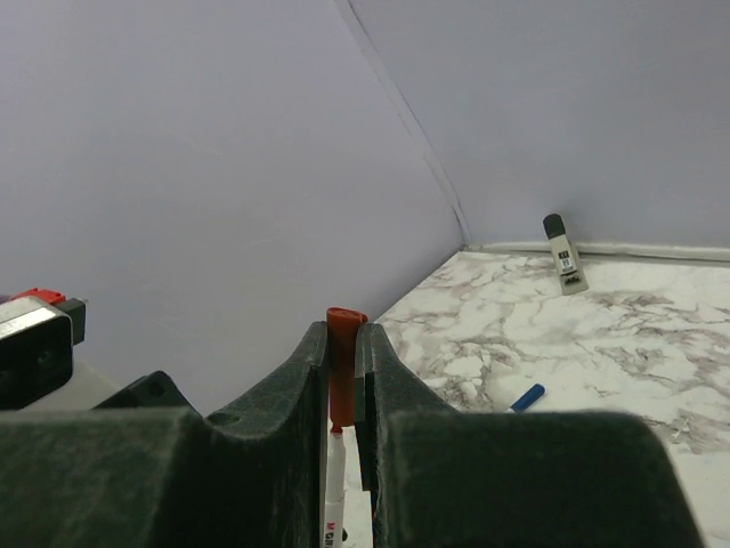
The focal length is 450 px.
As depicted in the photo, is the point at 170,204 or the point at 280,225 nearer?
the point at 170,204

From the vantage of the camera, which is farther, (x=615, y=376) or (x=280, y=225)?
(x=280, y=225)

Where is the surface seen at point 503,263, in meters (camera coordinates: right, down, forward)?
(0.232, -0.022, 0.764)

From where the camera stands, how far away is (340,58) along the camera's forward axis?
76.7 centimetres

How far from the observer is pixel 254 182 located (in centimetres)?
71.8

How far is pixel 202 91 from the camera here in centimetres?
66.8

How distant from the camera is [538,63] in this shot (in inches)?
22.64

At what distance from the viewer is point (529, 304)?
624 millimetres

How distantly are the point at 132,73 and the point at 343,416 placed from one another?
657 millimetres

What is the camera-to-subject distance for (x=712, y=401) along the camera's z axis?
37.5 cm

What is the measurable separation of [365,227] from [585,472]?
2.609ft

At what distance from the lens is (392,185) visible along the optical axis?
0.839m

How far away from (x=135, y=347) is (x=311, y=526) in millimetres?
659

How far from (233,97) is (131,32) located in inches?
6.08

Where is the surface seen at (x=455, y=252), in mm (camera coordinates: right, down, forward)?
(182, -48, 924)

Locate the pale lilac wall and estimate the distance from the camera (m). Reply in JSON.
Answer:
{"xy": [171, 171], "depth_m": 0.658}

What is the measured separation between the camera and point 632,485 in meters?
0.031

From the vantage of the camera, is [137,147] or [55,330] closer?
[55,330]
